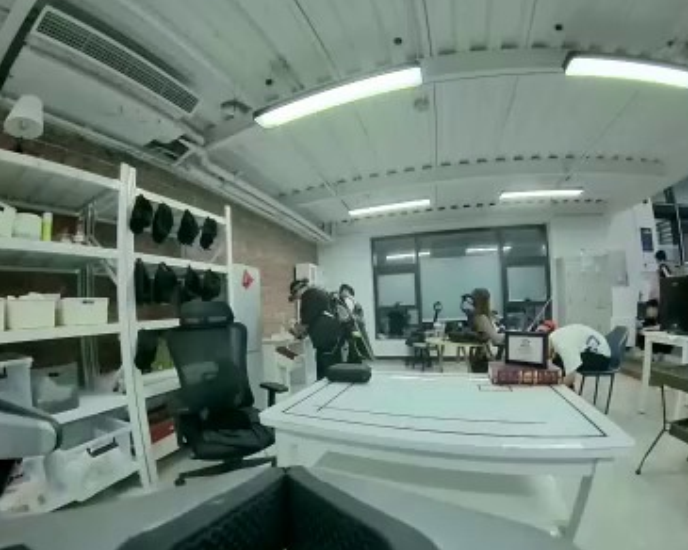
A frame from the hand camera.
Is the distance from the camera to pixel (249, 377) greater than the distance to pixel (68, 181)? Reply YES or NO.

YES

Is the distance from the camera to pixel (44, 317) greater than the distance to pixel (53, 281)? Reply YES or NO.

NO

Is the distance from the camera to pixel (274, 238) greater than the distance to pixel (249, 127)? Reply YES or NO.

YES

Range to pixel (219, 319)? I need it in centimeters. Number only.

169

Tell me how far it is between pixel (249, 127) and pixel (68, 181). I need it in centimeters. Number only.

161

